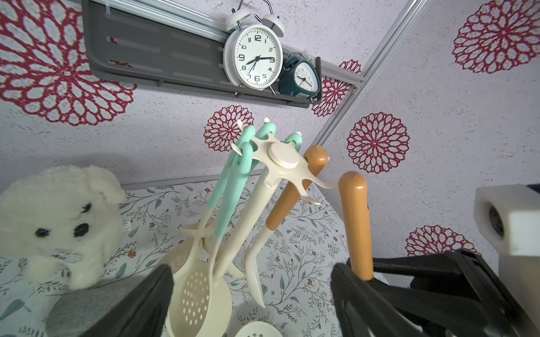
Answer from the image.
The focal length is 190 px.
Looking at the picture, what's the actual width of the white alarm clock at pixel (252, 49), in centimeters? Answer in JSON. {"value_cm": 11.0}
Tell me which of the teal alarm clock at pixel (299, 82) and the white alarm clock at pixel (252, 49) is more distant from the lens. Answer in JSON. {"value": "teal alarm clock"}
